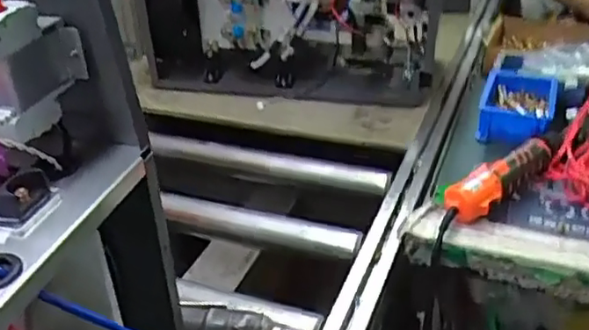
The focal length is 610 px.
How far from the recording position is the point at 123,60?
15.31 inches

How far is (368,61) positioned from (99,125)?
76.2 cm

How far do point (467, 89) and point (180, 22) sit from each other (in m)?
0.53

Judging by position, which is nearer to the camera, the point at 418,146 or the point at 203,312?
the point at 203,312

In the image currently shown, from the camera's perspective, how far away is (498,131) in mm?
853

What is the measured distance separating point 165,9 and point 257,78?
0.666ft

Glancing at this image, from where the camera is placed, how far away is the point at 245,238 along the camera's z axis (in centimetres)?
79.9

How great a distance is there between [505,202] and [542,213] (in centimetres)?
4.5

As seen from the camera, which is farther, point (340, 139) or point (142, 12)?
point (142, 12)

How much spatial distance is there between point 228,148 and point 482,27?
622 mm

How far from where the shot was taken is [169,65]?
1.17 meters

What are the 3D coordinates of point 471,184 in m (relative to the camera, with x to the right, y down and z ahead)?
(0.204, 0.023, 0.704)

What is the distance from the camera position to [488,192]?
2.286 feet

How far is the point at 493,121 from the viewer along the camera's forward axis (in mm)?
848

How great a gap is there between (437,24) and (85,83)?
1.24 metres

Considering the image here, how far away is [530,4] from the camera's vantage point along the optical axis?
1.72 metres

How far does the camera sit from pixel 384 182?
0.86 metres

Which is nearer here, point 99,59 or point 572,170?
point 99,59

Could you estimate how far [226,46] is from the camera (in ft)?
3.66

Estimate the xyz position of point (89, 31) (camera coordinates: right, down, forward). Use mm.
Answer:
(-130, -85, 389)

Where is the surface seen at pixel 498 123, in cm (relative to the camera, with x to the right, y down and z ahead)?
(28.2, -5.8, 84.9)

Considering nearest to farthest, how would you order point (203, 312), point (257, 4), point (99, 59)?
point (99, 59) → point (203, 312) → point (257, 4)

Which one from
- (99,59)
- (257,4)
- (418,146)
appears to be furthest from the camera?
(257,4)
